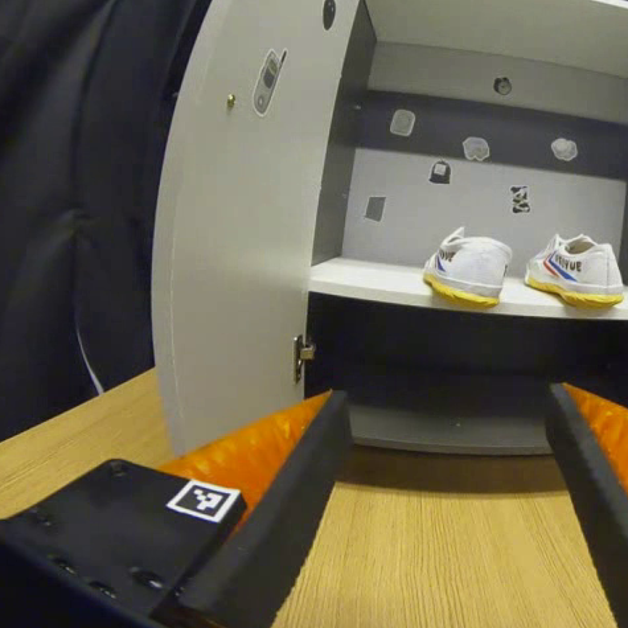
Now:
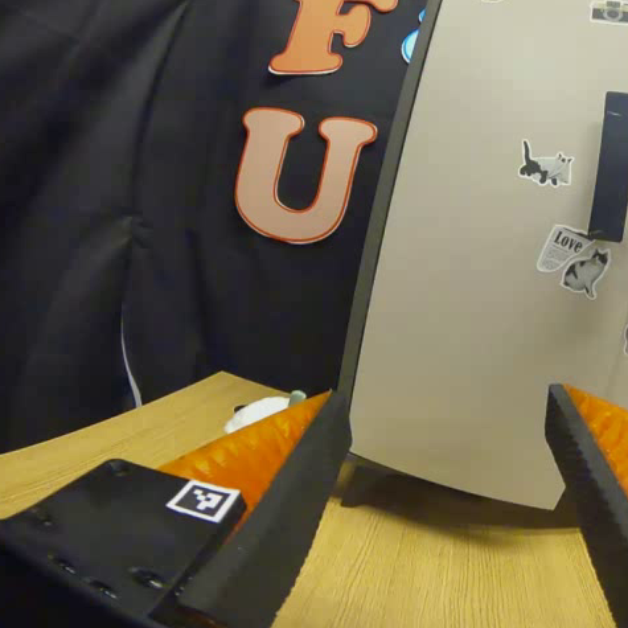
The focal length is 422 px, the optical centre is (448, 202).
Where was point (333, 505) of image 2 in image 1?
hidden
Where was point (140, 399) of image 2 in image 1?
[101, 387]
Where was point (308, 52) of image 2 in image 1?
hidden
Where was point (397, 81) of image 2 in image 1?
hidden
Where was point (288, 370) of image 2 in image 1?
hidden
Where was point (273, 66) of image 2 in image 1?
hidden
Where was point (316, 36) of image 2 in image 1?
hidden
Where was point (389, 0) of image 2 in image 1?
out of view
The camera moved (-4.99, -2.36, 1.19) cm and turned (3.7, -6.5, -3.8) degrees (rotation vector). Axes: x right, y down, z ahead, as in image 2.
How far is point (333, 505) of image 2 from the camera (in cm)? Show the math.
In image 1: hidden, so can't triangulate
Estimated depth ≈ 41.8 cm
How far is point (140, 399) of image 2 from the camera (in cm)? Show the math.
In image 1: (101, 387)
Lens distortion: too large to triangulate
Estimated depth ≈ 71.7 cm
